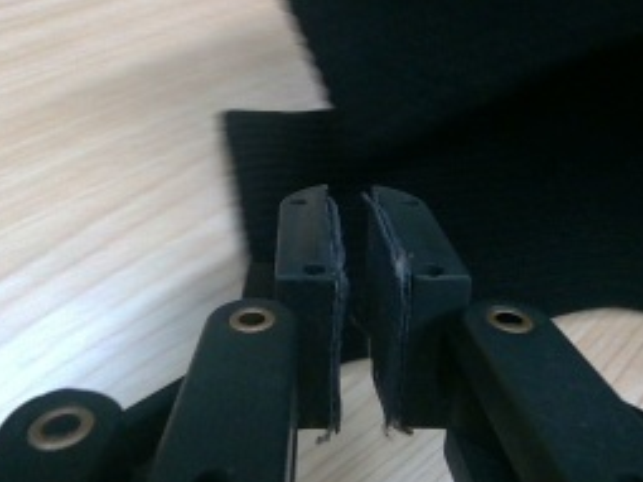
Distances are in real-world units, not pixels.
So how far is the spot at 175,364 from the spot at 238,172?
=> Around 5.4 centimeters.
The spot at 112,352 to the spot at 182,185, how far?
=> Somewhere around 4.8 centimeters.
How far into the scene is the spot at 238,172, counting from the camera?
=> Estimated at 14.9 centimeters.
Report the depth value at the spot at 66,296.
=> Around 13.0 centimeters.
depth of the spot at 112,352
=> Maybe 12.5 centimeters.
